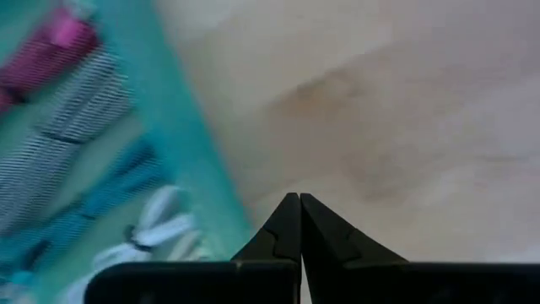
1. Between point (x=180, y=245) and point (x=135, y=39), which is nearer the lens?
Comparing point (x=135, y=39) and point (x=180, y=245), the smaller distance from the camera belongs to point (x=135, y=39).
2. Tell me the distance between point (x=109, y=84) and point (x=208, y=94). Give it in centimetres.
From point (x=109, y=84) to point (x=208, y=94) it is 4.9cm.
3. how far point (x=135, y=39) from point (x=490, y=105)
Give it in centimetres.
A straight line from point (x=135, y=39) to point (x=490, y=105) would be 18.0cm long.
4. Under 6cm from the camera, point (x=109, y=84)? True or false?
False.
